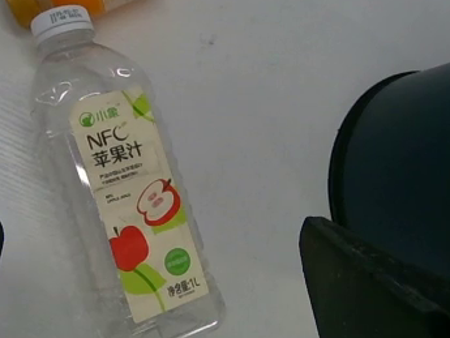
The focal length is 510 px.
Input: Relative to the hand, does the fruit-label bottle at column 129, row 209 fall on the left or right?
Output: left
